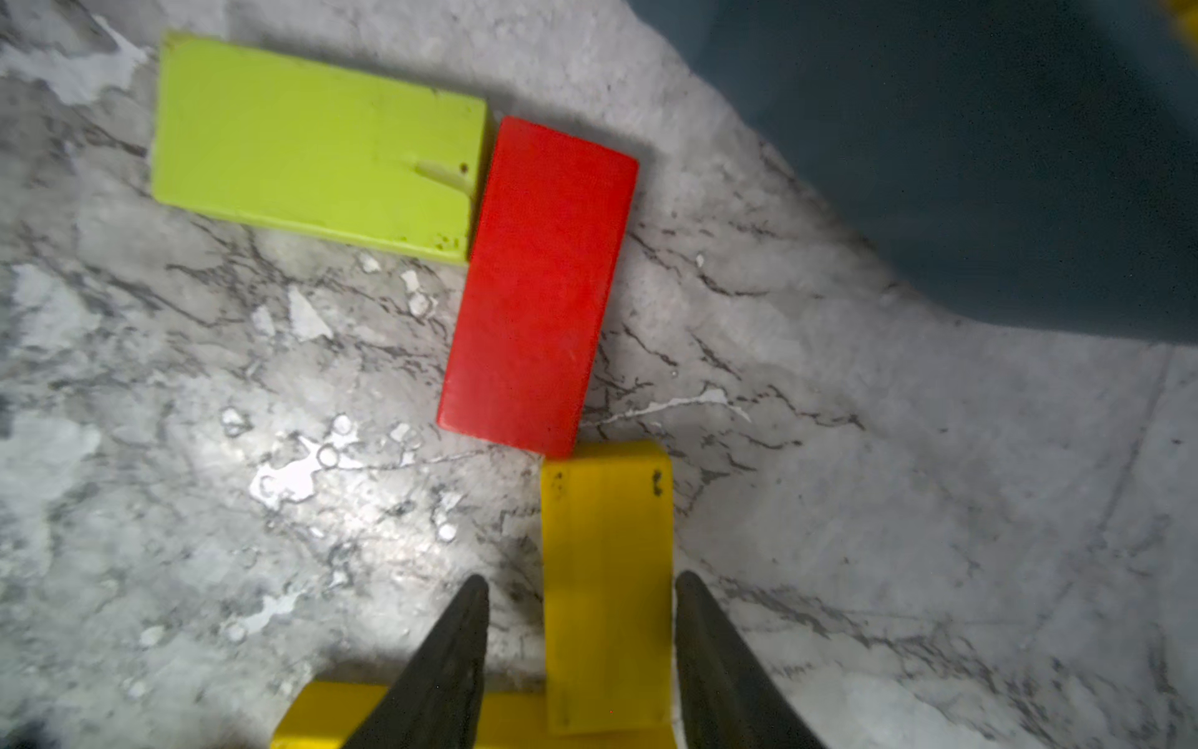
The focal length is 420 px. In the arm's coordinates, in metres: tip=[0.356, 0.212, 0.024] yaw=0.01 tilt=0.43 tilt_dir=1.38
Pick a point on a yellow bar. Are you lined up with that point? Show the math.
Yellow bar: pixel (606, 518)
Going straight down, the gripper lands at: (585, 602)
Offset right in the image ≈ 0.004 m
Offset up in the image ≈ 0.019 m
Image right, in the arm's axes = (cos(yaw), sin(yaw)) = (cos(0.01), sin(0.01)) = (1.000, 0.010)
Image up, in the arm's axes = (-sin(yaw), cos(yaw)) = (-0.010, 1.000)
Move = offset right * image right + offset up * image up = 0.004 * (1.000, 0.010) + 0.019 * (-0.010, 1.000) = (0.004, 0.019) m
New position = tip + move = (0.356, 0.212) + (0.004, 0.019) = (0.360, 0.231) m
Length of the move = sqrt(0.004^2 + 0.019^2) = 0.019 m
Lined up (within 0.02 m)? 0.019 < 0.02, so yes
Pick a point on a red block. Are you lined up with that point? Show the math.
Red block: pixel (538, 286)
Going straight down, the gripper lands at: (585, 602)
Offset right in the image ≈ -0.010 m
Offset up in the image ≈ 0.066 m
Image right, in the arm's axes = (cos(yaw), sin(yaw)) = (cos(0.01), sin(0.01)) = (1.000, 0.010)
Image up, in the arm's axes = (-sin(yaw), cos(yaw)) = (-0.010, 1.000)
Move = offset right * image right + offset up * image up = -0.010 * (1.000, 0.010) + 0.066 * (-0.010, 1.000) = (-0.011, 0.066) m
New position = tip + move = (0.356, 0.212) + (-0.011, 0.066) = (0.345, 0.278) m
Length of the move = sqrt((-0.011)^2 + 0.066^2) = 0.067 m
Lined up (within 0.02 m)? 0.067 >= 0.02, so no
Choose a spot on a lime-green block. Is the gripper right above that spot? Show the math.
Lime-green block: pixel (317, 148)
Going straight down, the gripper lands at: (585, 602)
Offset right in the image ≈ -0.054 m
Offset up in the image ≈ 0.091 m
Image right, in the arm's axes = (cos(yaw), sin(yaw)) = (cos(0.01), sin(0.01)) = (1.000, 0.010)
Image up, in the arm's axes = (-sin(yaw), cos(yaw)) = (-0.010, 1.000)
Move = offset right * image right + offset up * image up = -0.054 * (1.000, 0.010) + 0.091 * (-0.010, 1.000) = (-0.055, 0.090) m
New position = tip + move = (0.356, 0.212) + (-0.055, 0.090) = (0.301, 0.302) m
Length of the move = sqrt((-0.055)^2 + 0.090^2) = 0.105 m
Lined up (within 0.02 m)? 0.105 >= 0.02, so no
